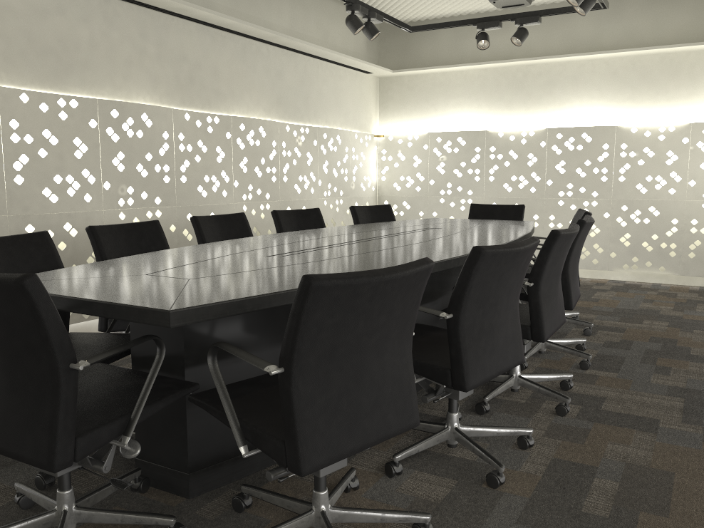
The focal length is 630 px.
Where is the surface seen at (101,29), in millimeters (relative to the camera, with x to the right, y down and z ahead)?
(-1490, -1394, 3768)

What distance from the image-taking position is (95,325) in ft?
12.7

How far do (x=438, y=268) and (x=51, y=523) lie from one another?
142 centimetres

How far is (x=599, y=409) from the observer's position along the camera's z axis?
2.61m

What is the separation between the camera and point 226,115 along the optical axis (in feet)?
15.4

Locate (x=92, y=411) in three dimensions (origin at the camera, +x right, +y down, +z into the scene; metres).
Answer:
(-0.64, 0.36, 1.56)

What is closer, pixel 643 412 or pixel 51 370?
pixel 51 370

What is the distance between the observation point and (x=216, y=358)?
1532mm

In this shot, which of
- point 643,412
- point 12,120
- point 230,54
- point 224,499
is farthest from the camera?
point 230,54

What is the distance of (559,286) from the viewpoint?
268 cm

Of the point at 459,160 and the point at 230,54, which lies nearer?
the point at 230,54

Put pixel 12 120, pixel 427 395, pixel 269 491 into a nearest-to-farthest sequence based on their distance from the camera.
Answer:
pixel 269 491 → pixel 427 395 → pixel 12 120

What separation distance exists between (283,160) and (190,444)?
3.74 meters

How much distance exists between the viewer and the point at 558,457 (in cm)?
216

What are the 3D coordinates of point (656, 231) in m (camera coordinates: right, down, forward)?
(2.68, -0.28, 5.55)

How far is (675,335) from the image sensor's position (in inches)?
151

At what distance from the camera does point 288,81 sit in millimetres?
5421

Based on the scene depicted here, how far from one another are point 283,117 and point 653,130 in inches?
126

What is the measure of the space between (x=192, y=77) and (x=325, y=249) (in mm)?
2397

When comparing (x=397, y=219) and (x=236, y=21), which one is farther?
(x=397, y=219)

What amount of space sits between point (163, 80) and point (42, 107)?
935 millimetres

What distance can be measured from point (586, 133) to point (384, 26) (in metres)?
2.46

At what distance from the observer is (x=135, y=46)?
399 cm
